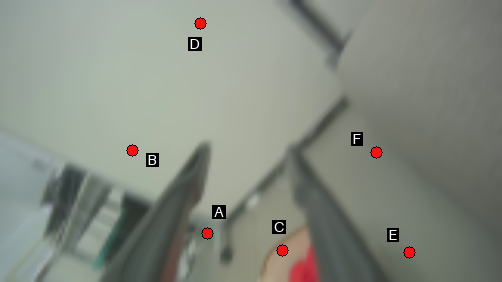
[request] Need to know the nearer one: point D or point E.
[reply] Point E.
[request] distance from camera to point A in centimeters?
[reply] 127.3 centimetres.
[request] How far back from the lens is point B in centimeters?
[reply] 79.2 centimetres.
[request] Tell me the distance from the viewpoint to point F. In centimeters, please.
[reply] 59.3 centimetres.
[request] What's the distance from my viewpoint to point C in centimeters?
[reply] 53.0 centimetres.
